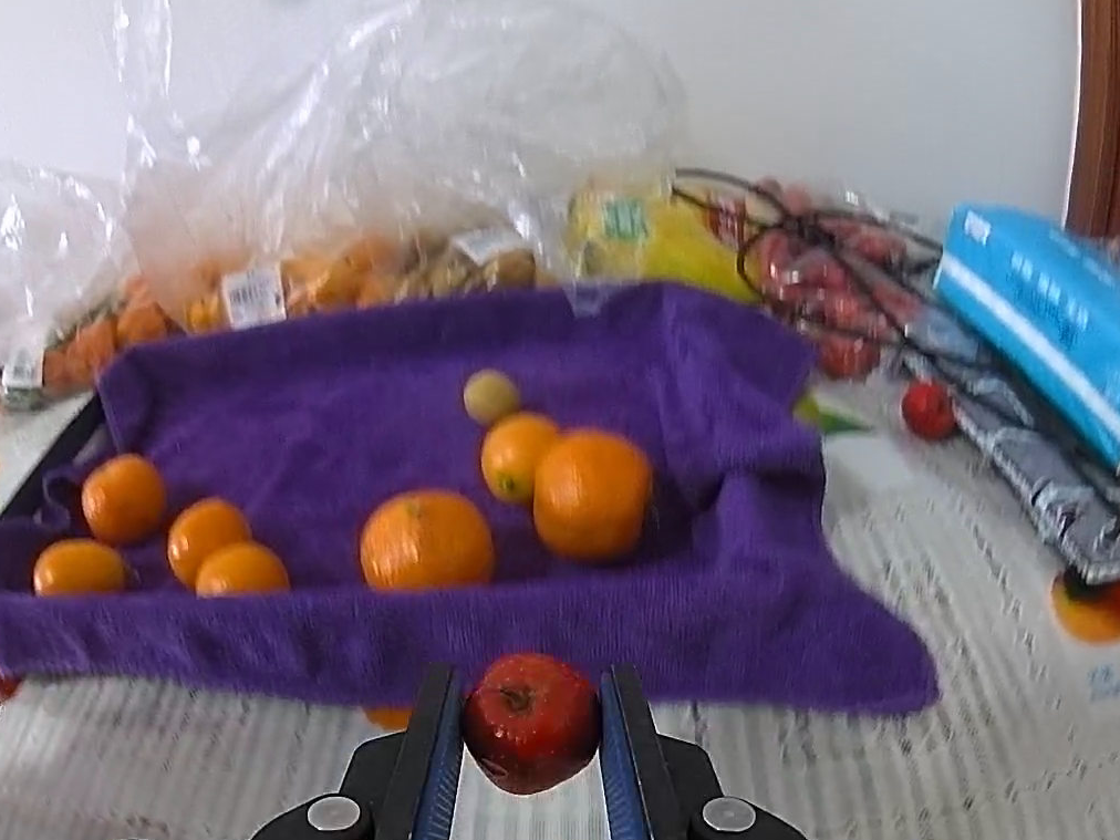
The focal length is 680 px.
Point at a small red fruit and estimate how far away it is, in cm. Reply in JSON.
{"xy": [532, 709], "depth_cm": 10.6}
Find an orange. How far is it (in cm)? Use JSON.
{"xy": [428, 535], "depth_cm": 20.4}
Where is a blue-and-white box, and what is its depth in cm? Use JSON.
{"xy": [1086, 335], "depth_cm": 22.0}
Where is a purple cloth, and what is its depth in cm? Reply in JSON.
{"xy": [311, 421], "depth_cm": 32.4}
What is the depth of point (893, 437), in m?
0.27
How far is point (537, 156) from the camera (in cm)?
32.2
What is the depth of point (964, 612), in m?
0.20
